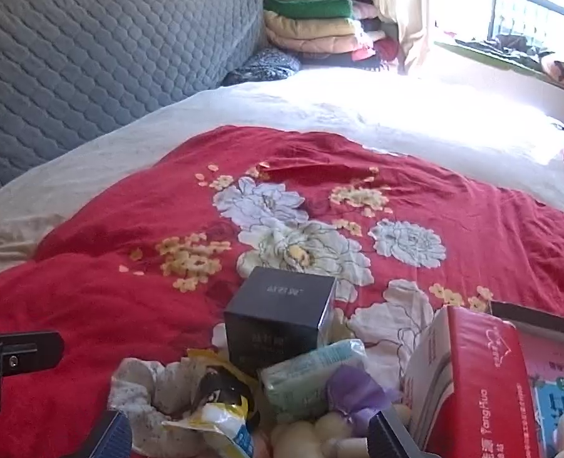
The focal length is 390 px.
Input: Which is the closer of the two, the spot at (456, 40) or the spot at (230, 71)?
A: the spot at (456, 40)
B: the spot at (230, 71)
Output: B
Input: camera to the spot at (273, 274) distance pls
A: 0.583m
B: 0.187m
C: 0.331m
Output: C
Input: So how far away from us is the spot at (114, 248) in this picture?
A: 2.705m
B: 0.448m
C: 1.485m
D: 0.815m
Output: B
